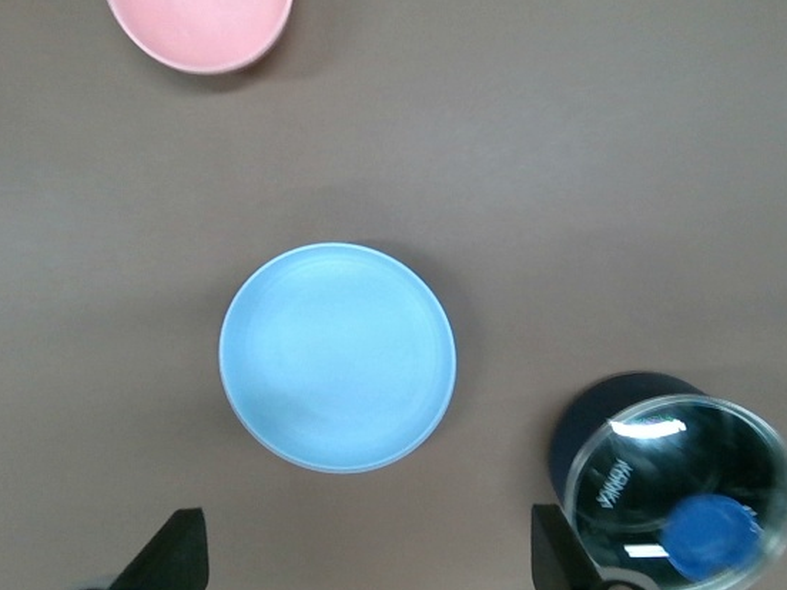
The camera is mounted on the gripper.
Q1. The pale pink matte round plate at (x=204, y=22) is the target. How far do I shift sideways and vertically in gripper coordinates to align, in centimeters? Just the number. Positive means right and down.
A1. (-14.2, -25.5)

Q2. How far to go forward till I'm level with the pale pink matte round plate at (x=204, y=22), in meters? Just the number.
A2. 0.292

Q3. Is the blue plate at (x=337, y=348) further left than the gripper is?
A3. yes

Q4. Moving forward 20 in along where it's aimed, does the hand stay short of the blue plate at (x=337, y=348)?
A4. no

